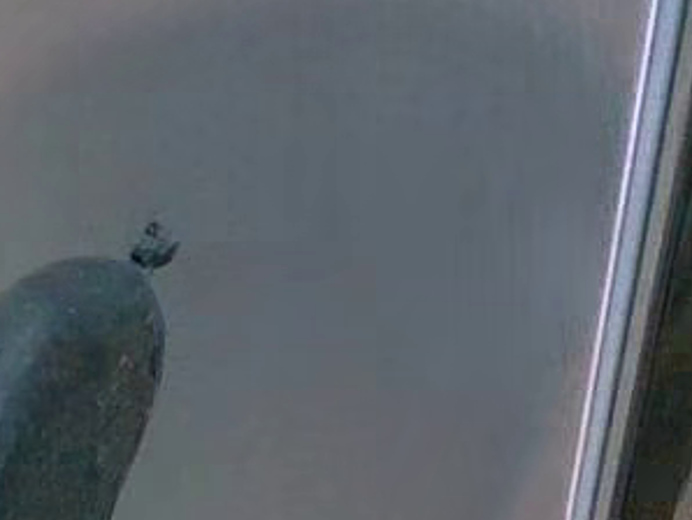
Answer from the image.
Tell me the distance between the camera and pixel 556,82. In mm, please. No need to be exact.

155

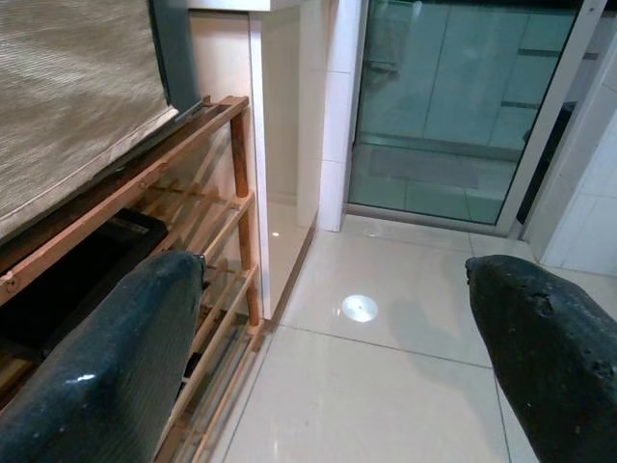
Tell me the distance between the camera and pixel 67,149. In mm, please. No need to be exact.

324

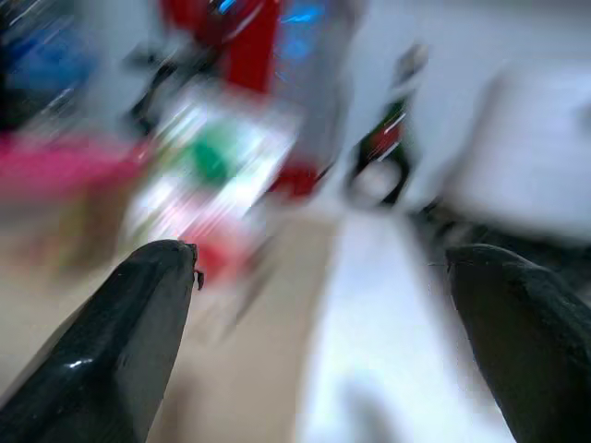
Tell me the distance between the camera and pixel 316,424. In mm, please. No need to be exact.

156

